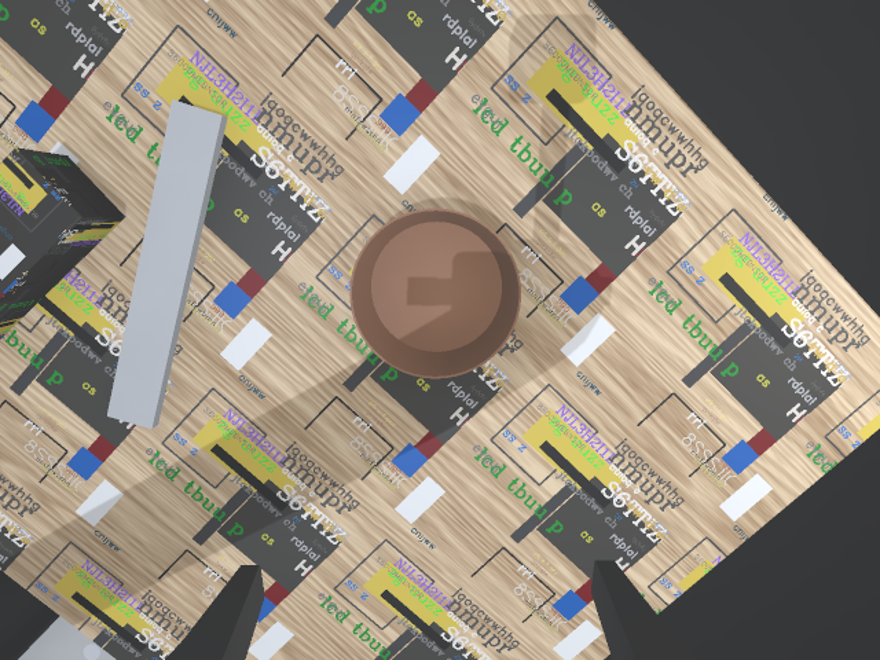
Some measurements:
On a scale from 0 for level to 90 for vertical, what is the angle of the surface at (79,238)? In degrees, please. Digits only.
90
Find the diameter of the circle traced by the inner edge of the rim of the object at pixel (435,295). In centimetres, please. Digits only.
10.6
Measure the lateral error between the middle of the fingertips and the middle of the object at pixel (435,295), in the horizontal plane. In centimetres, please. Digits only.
4.2
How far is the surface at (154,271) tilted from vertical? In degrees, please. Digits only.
90
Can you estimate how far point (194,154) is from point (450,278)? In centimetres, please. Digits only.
18.9
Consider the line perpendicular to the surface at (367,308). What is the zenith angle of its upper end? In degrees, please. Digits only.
78
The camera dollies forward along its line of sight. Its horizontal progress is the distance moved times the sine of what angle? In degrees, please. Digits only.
11
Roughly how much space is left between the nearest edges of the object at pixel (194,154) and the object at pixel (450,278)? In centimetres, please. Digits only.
11.6
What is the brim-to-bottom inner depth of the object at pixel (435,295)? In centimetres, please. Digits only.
3.9
